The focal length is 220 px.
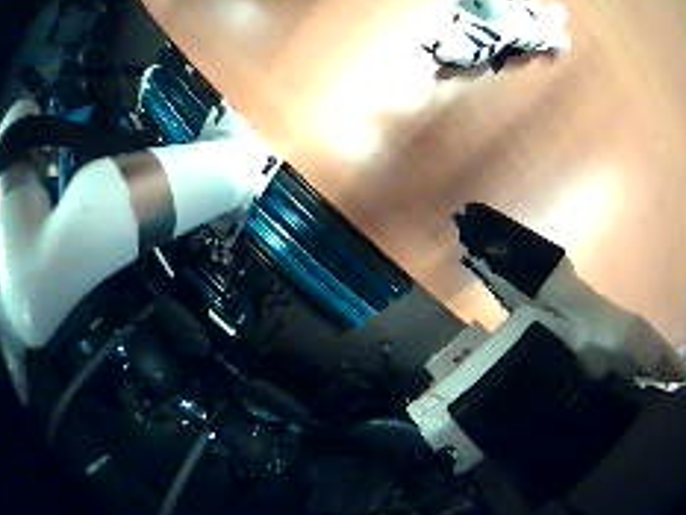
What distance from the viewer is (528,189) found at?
0.16 m

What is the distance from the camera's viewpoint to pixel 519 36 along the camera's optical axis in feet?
0.25

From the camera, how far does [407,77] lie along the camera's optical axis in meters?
0.15

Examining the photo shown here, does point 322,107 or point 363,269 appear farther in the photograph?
point 363,269

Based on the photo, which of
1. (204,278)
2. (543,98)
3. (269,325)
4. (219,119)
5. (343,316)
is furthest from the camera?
(269,325)

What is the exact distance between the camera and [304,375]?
186.6 cm

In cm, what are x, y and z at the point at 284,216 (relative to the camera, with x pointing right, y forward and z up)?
(-8.4, 30.8, 5.6)

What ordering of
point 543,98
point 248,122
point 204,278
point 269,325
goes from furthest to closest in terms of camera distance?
point 269,325, point 204,278, point 248,122, point 543,98

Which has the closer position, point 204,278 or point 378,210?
point 378,210

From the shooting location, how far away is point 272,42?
16.6 cm

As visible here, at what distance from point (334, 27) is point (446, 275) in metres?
0.29

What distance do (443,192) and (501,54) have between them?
14.5cm

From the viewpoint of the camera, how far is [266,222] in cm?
32.2

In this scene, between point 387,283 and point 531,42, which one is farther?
point 387,283

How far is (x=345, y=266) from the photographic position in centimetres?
31.9

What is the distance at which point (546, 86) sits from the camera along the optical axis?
0.11m

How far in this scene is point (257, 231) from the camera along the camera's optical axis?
335mm

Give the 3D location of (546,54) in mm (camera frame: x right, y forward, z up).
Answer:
(183, 90, 184)

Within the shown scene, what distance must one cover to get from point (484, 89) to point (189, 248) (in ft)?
2.28

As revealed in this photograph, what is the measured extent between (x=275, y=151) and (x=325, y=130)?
0.07 meters

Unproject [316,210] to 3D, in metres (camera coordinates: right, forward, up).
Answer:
(-0.036, 0.288, 0.060)

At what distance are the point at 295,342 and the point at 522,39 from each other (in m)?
1.87

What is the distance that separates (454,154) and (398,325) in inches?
50.42
